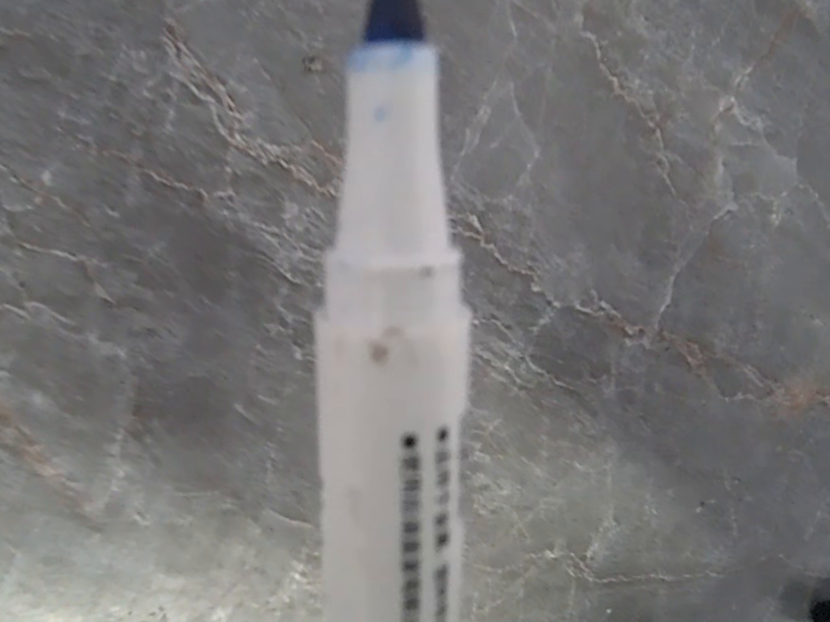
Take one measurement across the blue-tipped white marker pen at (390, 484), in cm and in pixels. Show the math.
True span: about 1.2 cm
Edges: (323, 483), (459, 486)
Span in pixels = sqrt((459 - 323)^2 + (486 - 483)^2) = 136 px
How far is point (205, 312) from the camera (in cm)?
13.7
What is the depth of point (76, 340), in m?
0.129
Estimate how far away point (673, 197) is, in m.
0.174
